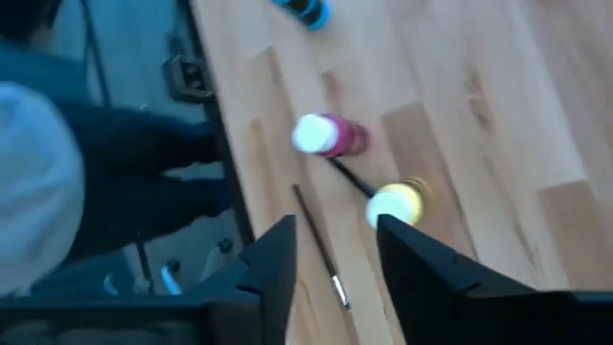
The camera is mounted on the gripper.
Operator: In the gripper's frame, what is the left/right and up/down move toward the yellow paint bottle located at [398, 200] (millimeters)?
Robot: 44 mm right and 30 mm down
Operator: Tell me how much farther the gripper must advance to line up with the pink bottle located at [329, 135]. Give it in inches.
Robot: approx. 5 in
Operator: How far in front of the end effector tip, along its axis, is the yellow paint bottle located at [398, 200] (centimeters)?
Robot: approx. 8 cm
